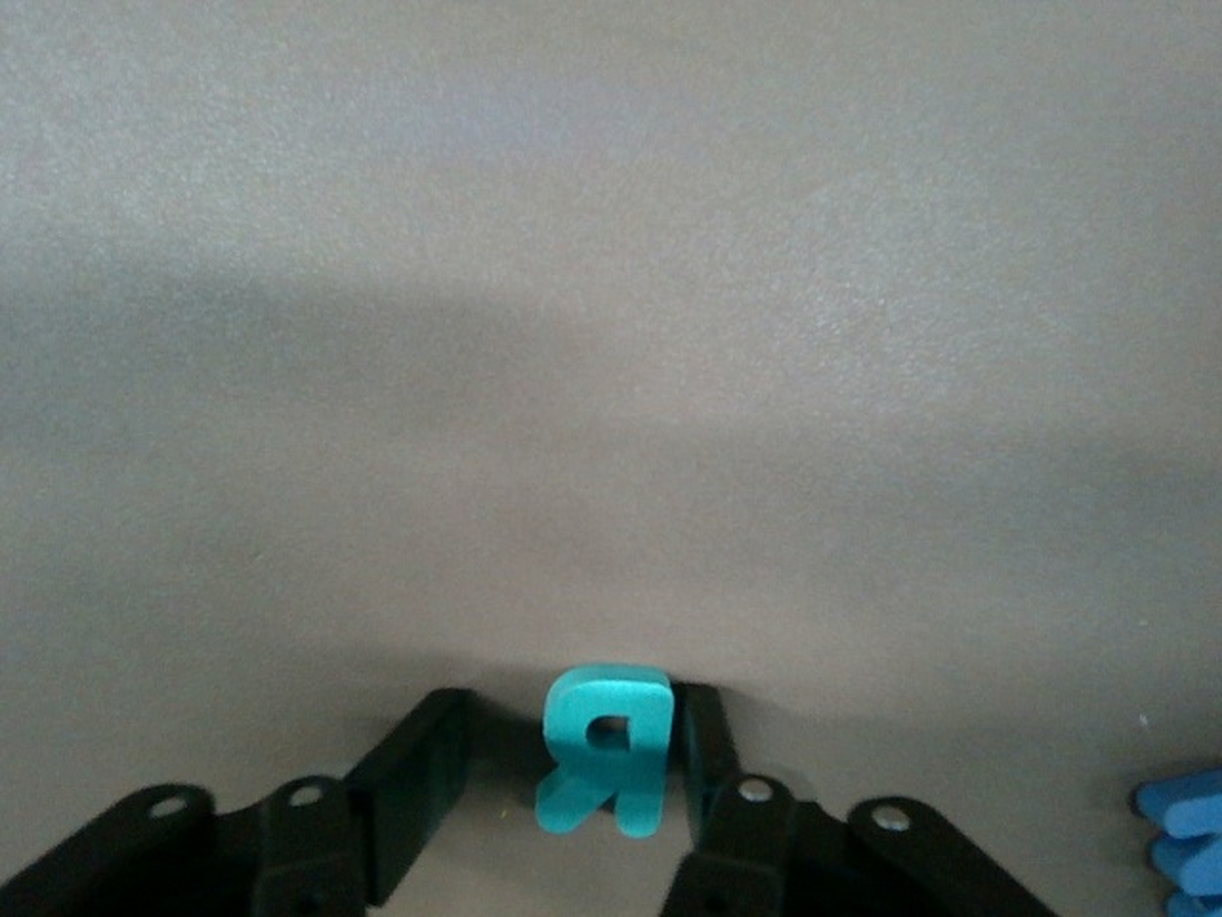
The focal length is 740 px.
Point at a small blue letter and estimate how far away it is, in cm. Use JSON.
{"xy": [604, 763], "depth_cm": 14.7}
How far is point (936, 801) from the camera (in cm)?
16.0
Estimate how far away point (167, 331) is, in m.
0.133
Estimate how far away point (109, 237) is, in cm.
13.0
